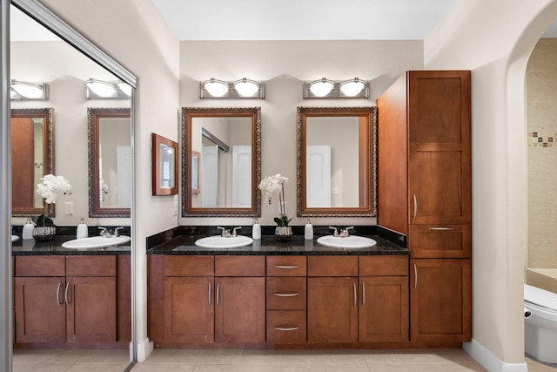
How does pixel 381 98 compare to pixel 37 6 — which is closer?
pixel 37 6

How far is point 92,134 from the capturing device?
1585 mm

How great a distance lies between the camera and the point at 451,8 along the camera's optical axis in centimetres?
240

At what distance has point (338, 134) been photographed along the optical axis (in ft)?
9.26

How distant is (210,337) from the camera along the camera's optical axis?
2225 millimetres

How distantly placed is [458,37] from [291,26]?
1323 mm

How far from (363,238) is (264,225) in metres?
0.90

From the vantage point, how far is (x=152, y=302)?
224 cm

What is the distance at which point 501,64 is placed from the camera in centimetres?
191

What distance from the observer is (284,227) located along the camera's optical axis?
258cm

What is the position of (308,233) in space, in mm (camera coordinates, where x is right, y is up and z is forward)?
(264, -414, 2676)

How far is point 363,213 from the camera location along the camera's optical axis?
2814mm

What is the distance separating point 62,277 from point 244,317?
4.02ft

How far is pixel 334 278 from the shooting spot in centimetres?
222

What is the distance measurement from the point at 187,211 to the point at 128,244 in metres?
0.84

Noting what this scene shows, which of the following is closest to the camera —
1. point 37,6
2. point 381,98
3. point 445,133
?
point 37,6

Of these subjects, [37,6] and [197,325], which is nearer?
[37,6]

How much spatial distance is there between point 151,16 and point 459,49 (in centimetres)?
236

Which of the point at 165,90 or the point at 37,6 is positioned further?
the point at 165,90

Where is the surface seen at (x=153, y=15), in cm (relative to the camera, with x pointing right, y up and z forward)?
(-96, 131, 234)

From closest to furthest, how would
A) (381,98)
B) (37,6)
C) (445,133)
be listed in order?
(37,6)
(445,133)
(381,98)

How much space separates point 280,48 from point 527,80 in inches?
90.9

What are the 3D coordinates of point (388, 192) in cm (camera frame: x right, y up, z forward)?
(93, -5, 256)
